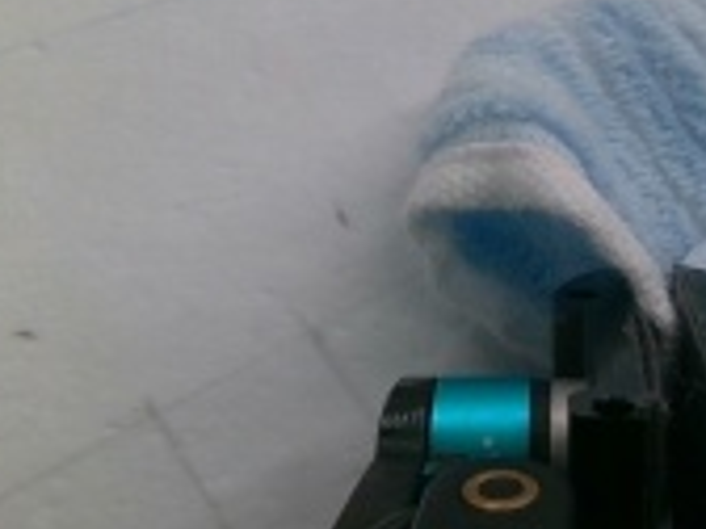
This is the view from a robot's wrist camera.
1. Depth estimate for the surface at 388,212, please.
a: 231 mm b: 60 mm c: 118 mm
c
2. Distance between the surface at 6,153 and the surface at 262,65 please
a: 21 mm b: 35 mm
b
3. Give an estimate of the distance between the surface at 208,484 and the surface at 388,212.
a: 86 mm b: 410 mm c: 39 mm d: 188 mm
c
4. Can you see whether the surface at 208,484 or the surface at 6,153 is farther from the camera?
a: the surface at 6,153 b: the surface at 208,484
a
